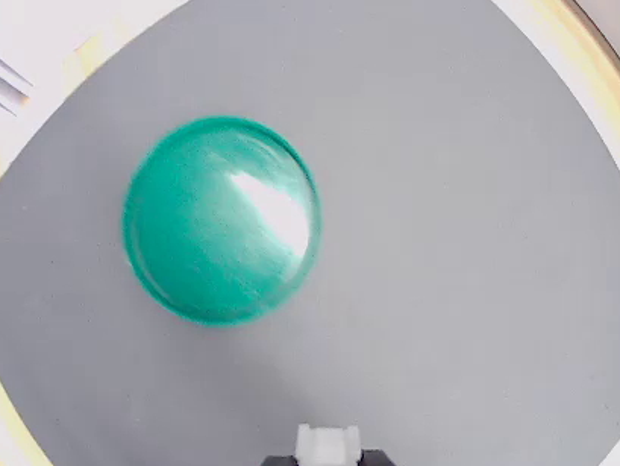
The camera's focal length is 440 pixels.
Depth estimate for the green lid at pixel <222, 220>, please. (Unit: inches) 6.9 in.
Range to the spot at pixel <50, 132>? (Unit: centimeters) 18.4 cm.
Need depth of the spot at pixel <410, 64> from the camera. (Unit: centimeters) 18.6 cm.
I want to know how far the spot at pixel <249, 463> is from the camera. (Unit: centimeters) 16.5 cm.
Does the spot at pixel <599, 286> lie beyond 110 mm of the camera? Yes.
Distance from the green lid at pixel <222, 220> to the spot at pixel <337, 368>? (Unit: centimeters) 7.7 cm.
